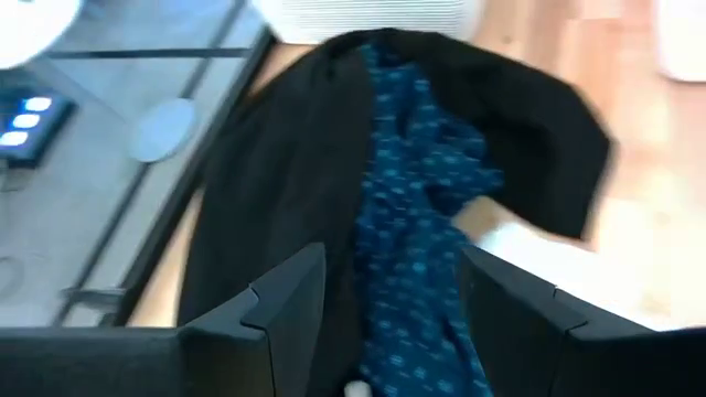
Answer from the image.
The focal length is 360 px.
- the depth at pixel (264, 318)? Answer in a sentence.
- In this image, the depth of pixel (264, 318) is roughly 64 mm.
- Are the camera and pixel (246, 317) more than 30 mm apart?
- Yes.
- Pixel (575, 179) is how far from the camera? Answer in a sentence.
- From the viewpoint of this photo, pixel (575, 179) is 270 mm away.
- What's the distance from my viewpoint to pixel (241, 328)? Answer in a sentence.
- The scene depth at pixel (241, 328) is 61 mm.
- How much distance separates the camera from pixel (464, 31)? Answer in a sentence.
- Pixel (464, 31) lies at roughly 368 mm from the camera.
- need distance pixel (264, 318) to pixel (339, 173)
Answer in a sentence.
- A straight line from pixel (264, 318) to pixel (339, 173) would be 178 mm long.
